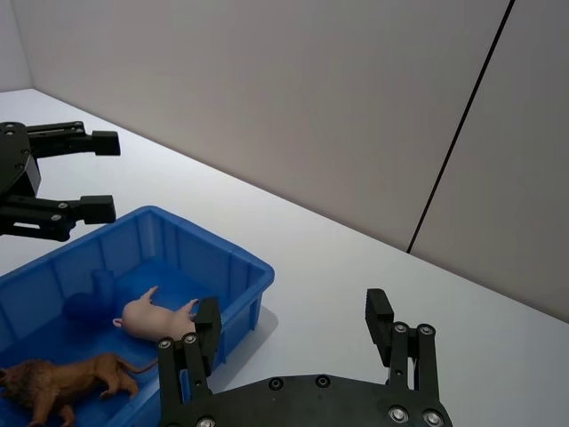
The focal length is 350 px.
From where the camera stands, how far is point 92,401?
280mm

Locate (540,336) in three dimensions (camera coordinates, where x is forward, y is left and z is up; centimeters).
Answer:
(40.4, -30.1, -14.3)

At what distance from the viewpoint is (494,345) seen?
0.385m

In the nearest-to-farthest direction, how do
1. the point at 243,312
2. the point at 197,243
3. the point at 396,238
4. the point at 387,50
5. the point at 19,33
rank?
the point at 243,312, the point at 197,243, the point at 387,50, the point at 396,238, the point at 19,33

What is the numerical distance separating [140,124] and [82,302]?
47.6 centimetres

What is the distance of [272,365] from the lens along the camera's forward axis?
334mm

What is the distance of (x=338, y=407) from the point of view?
0.350 feet

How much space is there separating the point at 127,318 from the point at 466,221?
0.411 meters

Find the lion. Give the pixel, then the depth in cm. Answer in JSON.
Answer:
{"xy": [71, 377], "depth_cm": 26.9}

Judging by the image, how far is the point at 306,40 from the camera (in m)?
0.465

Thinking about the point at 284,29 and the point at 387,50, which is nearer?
the point at 387,50

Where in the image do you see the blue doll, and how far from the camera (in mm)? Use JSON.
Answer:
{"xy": [94, 299], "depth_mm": 342}

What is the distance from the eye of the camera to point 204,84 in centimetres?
59.1

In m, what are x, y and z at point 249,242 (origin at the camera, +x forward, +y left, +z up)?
(0.486, 0.046, -0.039)

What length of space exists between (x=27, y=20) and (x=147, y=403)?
932mm

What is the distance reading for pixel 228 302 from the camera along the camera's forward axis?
0.386 m

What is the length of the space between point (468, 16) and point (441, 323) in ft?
1.103

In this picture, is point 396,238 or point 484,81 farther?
point 396,238

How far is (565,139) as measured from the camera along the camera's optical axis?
359 mm

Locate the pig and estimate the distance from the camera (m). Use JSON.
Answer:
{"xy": [156, 316], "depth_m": 0.326}
